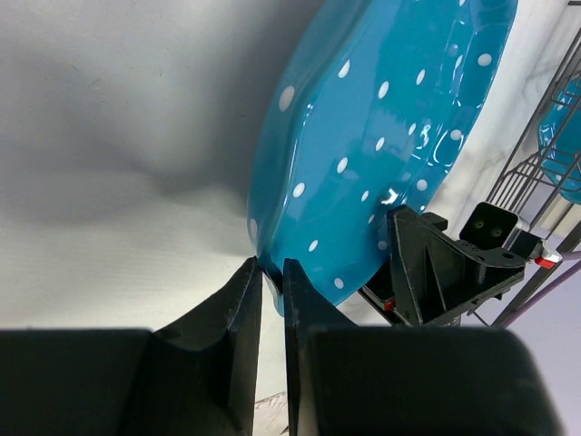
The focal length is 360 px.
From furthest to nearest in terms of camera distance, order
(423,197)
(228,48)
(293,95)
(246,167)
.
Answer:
(423,197), (246,167), (228,48), (293,95)

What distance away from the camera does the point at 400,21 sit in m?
0.16

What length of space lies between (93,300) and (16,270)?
3.8cm

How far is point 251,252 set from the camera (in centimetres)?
22.1

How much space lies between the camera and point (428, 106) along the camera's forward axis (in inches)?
8.41

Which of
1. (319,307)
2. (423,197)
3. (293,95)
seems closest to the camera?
(319,307)

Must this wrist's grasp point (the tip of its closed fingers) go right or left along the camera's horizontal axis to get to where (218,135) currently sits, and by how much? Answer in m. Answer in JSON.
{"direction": "left", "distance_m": 0.024}

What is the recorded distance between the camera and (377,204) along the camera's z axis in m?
0.23

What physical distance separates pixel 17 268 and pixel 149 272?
0.182 ft

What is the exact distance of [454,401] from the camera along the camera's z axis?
2.9 cm

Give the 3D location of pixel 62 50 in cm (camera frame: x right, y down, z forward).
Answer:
(-6.5, -5.1, 10.2)

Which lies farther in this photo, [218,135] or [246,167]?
[246,167]

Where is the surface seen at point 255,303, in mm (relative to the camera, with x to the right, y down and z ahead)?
(-10, 25, 112)

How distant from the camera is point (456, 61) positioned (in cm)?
20.5

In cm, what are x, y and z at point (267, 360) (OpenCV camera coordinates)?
(-1.9, 13.0, 33.8)

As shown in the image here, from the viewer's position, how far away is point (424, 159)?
24.0 centimetres

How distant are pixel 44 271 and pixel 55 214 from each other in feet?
0.09

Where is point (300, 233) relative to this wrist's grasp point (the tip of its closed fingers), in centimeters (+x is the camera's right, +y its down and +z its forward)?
(1.2, -1.2, 3.6)

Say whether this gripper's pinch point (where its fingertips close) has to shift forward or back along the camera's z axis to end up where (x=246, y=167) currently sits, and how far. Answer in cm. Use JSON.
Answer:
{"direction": "forward", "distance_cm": 2.6}

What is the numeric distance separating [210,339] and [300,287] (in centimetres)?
4.3

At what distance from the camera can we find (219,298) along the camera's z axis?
0.317 ft

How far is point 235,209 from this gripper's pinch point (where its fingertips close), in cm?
5.1

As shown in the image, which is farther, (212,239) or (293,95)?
(212,239)

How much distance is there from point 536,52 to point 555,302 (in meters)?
0.56

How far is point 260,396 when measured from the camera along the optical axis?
388 millimetres

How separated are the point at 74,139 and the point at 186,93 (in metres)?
0.04

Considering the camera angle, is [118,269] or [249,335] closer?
[249,335]
